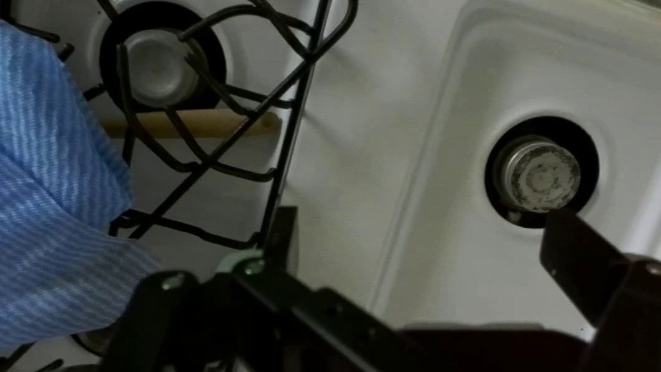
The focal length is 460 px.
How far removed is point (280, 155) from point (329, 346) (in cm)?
29.1

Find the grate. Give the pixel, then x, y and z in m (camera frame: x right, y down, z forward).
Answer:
(309, 59), at (-0.014, -0.088, 0.314)

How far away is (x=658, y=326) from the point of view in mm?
88

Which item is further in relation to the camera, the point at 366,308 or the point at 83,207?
the point at 366,308

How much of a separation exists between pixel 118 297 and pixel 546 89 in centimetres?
36.6

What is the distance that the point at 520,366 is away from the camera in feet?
0.283

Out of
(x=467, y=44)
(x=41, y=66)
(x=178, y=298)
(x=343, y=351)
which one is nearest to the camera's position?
(x=343, y=351)

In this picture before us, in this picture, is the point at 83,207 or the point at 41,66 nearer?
the point at 41,66

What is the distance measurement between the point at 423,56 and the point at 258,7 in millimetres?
134

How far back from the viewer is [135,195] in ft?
1.272

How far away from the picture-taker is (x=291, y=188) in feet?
1.218

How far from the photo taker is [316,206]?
0.375m

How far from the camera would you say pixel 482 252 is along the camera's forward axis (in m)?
0.416

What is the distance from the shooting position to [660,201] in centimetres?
40.1

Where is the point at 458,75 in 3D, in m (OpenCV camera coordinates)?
(0.104, -0.090, 0.367)

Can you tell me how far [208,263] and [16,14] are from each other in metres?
0.246

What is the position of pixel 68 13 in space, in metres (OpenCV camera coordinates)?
(-0.205, -0.135, 0.356)

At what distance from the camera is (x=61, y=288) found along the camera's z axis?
306 millimetres
